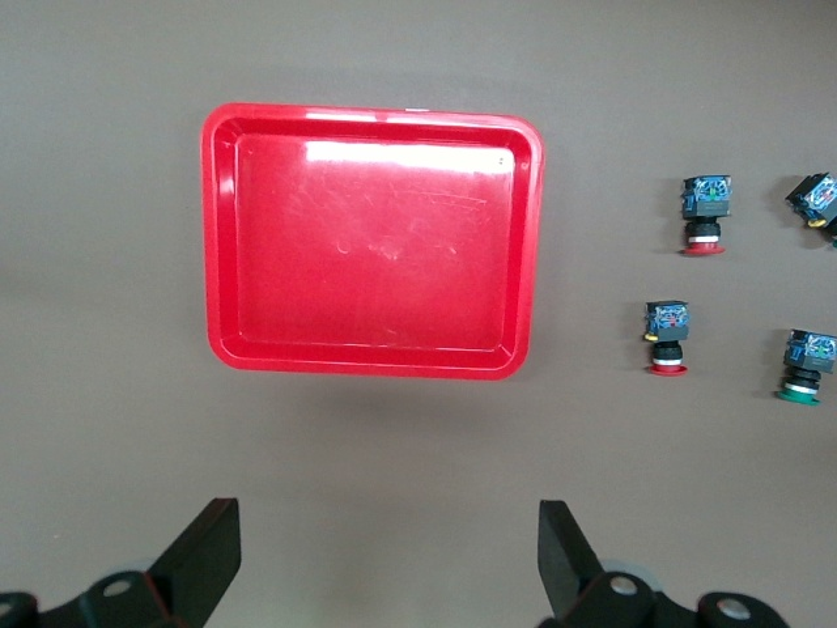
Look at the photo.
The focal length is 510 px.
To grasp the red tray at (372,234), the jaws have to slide left.
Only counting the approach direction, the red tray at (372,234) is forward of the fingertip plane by 0.374 m.
